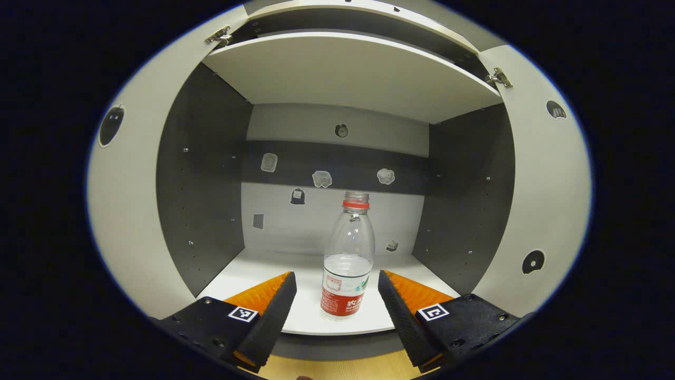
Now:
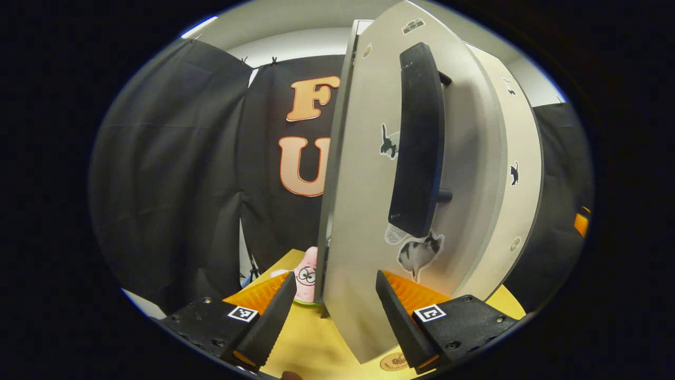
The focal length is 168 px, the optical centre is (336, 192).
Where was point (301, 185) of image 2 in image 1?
hidden
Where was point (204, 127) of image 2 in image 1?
out of view
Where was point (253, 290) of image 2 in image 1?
on the gripper
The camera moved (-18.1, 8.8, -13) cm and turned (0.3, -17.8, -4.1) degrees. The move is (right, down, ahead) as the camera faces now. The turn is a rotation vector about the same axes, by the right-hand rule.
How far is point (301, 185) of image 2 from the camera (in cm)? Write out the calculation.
Same point in image 1: hidden, so can't triangulate
Depth ≈ 77.2 cm
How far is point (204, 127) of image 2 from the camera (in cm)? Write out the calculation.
Same point in image 1: out of view, so can't triangulate
Depth ≈ 54.4 cm
